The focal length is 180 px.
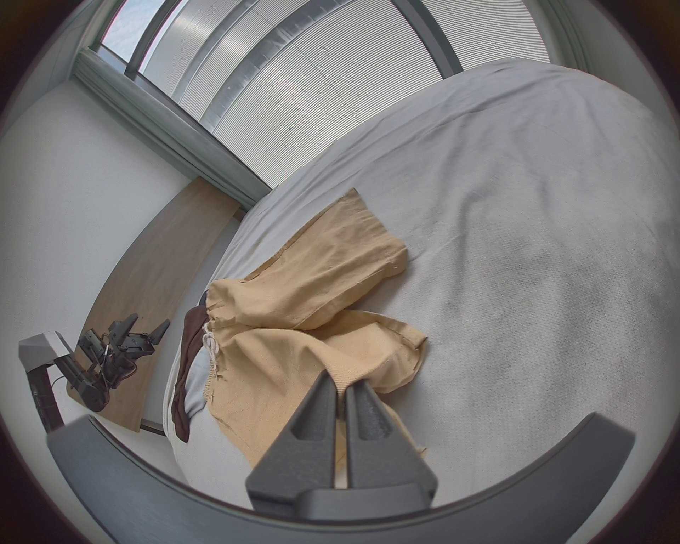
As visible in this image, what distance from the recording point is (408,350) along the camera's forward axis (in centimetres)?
13.5

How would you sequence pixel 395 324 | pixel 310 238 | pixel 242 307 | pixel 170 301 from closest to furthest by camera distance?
pixel 395 324 < pixel 242 307 < pixel 310 238 < pixel 170 301

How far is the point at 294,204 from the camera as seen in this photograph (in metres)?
0.568

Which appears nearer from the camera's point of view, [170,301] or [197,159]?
[170,301]

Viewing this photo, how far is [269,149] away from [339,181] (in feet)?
3.183

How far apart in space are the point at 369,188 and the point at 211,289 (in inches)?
16.01

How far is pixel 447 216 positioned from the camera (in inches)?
7.12

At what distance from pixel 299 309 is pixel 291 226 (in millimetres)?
326

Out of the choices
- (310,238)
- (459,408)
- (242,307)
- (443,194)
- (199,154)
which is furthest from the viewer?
(199,154)

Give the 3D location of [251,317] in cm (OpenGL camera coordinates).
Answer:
(-10.8, -5.5, -20.9)

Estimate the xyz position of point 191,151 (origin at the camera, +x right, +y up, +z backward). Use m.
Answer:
(-0.974, 0.794, -0.858)

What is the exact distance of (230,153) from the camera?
3.407 ft

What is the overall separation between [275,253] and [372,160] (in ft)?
1.050

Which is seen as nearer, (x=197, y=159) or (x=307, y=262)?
(x=307, y=262)

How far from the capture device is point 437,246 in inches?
6.76

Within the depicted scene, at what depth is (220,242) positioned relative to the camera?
1.056 m

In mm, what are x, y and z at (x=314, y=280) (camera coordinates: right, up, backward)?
(-27, -8, -199)

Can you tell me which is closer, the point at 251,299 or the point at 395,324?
the point at 395,324

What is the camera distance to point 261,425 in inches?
6.78

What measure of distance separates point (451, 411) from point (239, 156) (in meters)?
1.556

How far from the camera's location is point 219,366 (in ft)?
1.012

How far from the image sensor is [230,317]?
262 millimetres

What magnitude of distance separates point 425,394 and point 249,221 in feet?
3.715
